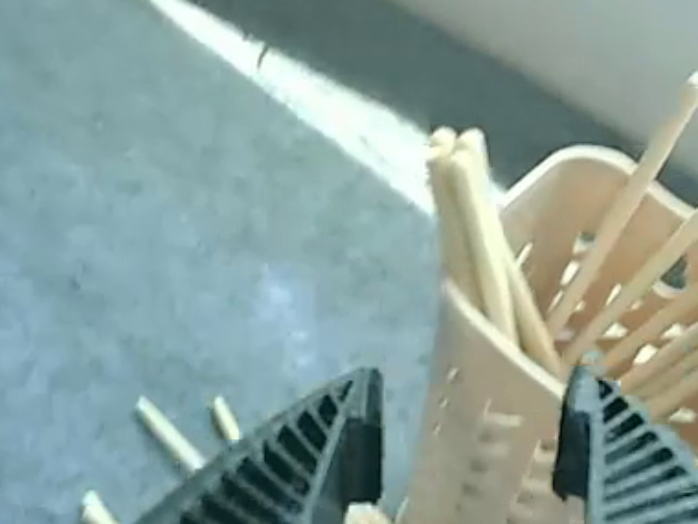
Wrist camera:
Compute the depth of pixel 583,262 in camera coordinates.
24.2 cm
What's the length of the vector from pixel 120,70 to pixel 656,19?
31.1 cm
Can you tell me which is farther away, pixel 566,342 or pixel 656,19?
Pixel 656,19
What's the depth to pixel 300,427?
11.6 cm
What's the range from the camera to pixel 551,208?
23.5 cm
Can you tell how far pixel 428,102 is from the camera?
50.4 cm
